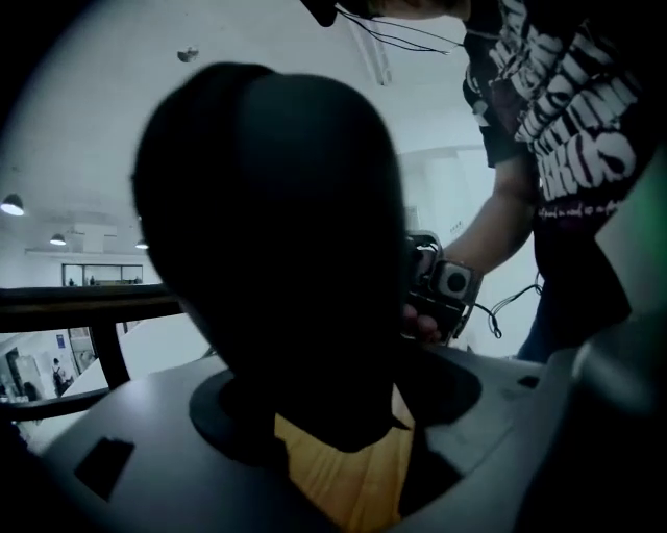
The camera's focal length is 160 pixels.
Along the viewing direction, how far away is pixel (x=413, y=150)?
About 1.75 metres
Next, the distance between pixel (x=437, y=143) and pixel (x=413, y=150).
About 0.37 metres
How far away does pixel (x=437, y=143) sit from the point where this was shot?
About 1.61 metres
